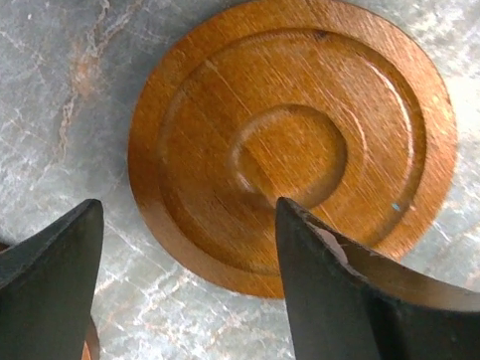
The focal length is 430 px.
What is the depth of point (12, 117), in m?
0.160
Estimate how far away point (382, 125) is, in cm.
14.0
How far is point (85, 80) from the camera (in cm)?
15.2
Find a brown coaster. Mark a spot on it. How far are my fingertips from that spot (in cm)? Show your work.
Where the fingertips would meet: pixel (186, 208), depth: about 14.9 cm
Brown coaster: pixel (295, 108), depth: about 14.4 cm
Forward = object depth - fingertip depth = 14.4 - 14.9 = -0.5 cm
Right of the fingertips: about 3.6 cm
Down from the fingertips: about -3.4 cm
Straight-line distance = sqrt(forward^2 + right^2 + down^2) = sqrt((-0.5)^2 + 3.6^2 + (-3.4)^2) = 5.0 cm
